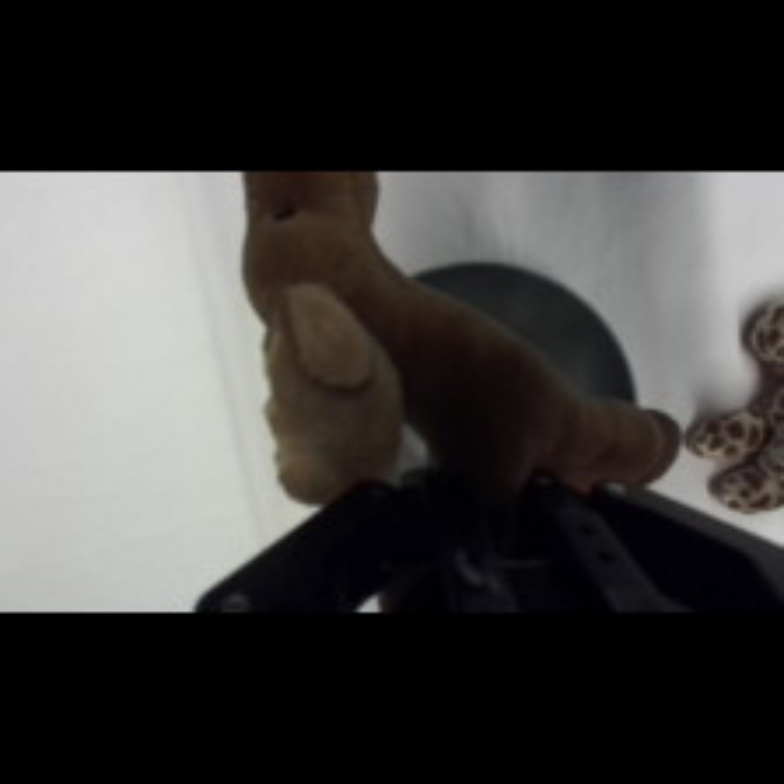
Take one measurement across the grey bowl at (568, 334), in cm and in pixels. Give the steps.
Physical size ≈ 10.3 cm
Edges: (463, 264), (631, 378)
Size in pixels = √((631 - 463)² + (378 - 264)²) = 203 px
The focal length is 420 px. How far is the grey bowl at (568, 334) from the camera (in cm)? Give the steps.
Distance = focal length × physical size / size in pixels = 420 × 10.3 / 203 = 21.3 cm
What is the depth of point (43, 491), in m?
0.331
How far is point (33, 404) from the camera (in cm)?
31.9
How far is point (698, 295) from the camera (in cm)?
26.5
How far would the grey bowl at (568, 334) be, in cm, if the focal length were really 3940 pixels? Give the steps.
Distance = focal length × physical size / size in pixels = 3940 × 10.3 / 203 = 199.9 cm
